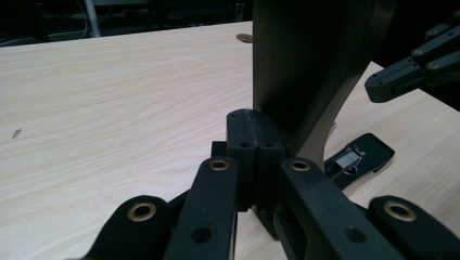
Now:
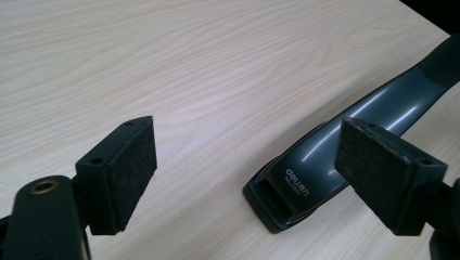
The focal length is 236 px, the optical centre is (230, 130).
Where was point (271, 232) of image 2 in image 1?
[274, 238]
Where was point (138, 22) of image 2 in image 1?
[179, 84]
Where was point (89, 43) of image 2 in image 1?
[145, 98]
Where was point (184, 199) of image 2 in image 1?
hidden
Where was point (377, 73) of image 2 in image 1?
[365, 124]
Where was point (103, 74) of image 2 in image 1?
[154, 119]
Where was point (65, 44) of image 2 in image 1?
[129, 99]
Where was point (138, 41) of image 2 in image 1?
[178, 98]
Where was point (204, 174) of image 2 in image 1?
hidden
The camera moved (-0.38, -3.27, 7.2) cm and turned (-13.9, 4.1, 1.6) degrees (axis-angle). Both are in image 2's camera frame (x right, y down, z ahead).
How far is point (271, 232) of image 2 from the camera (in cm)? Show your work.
In image 1: (274, 238)
Lens distortion: small
Without the rotation = (274, 238) rotated by (13.9, -4.1, -1.6) degrees = (256, 173)
Disparity in y = 173 - 232 = -59 px
Pixels from centre = 173 - 130 = 43 px
Depth = (focal length * move down - pixels from centre * move ahead) / disparity = (236 * (-3.27) - 43 * 7.2) / (-59) = (-771.72 - 309.6) / (-59) = -1081.32 / (-59) = 18.3 cm
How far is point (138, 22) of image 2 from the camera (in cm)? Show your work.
In image 1: (179, 84)
Lens distortion: small
Without the rotation = (179, 84) rotated by (13.9, -4.1, -1.6) degrees = (154, 21)
Disparity in x = 154 - 138 = 16 px
Pixels from centre = 154 - 230 = -76 px
Depth = (focal length * move right - pixels from centre * move ahead) / disparity = (236 * (-0.38) - (-76) * 7.2) / 16 = (-89.68 - (-547.2)) / 16 = 457.52 / 16 = 28.6 cm
